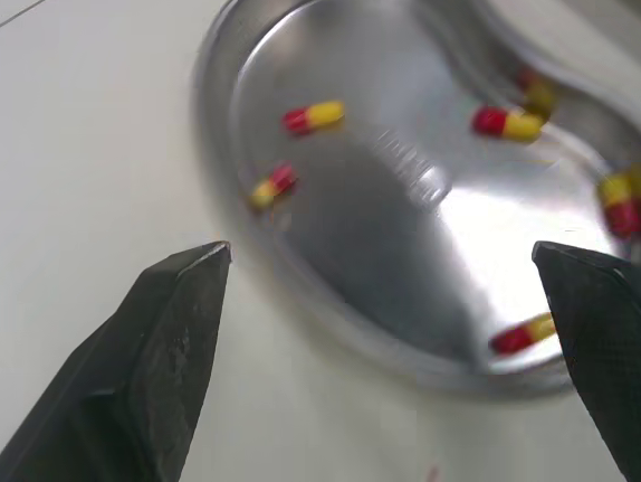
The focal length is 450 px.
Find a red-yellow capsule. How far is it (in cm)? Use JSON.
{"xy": [302, 121], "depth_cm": 16.7}
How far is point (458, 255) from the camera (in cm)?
14.9
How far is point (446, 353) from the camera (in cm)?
13.7
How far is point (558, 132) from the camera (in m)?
0.152
